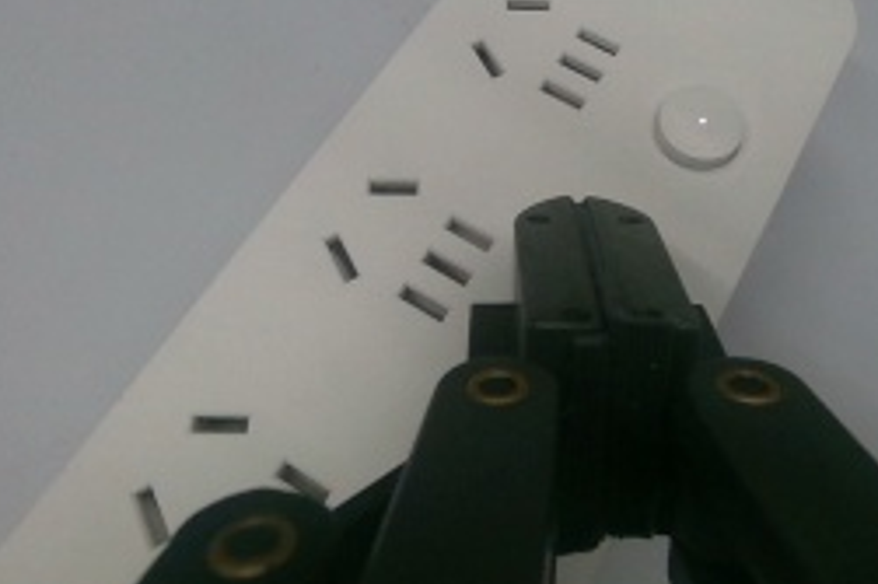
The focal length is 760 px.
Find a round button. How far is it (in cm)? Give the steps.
Pixel: (697, 127)
Edge pixels: (655, 127), (743, 127)
Size in the image = 743 − 655 = 88 px
Physical size ≈ 1.4 cm
Depth = focal length × physical size ÷ size in the image = 760 × 1.4 ÷ 88 = 12.1 cm
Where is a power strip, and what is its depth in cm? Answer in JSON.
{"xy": [456, 201], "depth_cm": 11.4}
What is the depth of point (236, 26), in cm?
15.9
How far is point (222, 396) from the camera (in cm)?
10.0
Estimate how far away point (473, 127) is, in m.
0.12
